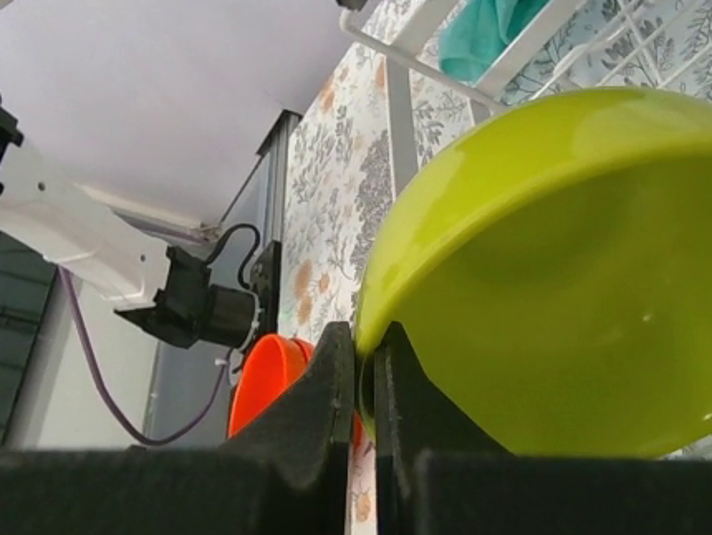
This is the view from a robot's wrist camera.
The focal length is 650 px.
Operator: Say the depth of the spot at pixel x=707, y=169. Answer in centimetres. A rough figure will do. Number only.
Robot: 15
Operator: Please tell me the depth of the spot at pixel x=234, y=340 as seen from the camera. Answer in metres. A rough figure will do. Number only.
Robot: 0.69
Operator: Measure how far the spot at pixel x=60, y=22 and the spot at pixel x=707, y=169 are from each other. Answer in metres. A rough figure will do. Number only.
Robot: 0.78
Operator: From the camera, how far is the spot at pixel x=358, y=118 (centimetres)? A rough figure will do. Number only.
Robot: 64
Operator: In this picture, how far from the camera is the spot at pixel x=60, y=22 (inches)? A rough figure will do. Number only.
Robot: 30
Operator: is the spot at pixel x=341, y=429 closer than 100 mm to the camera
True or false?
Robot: true
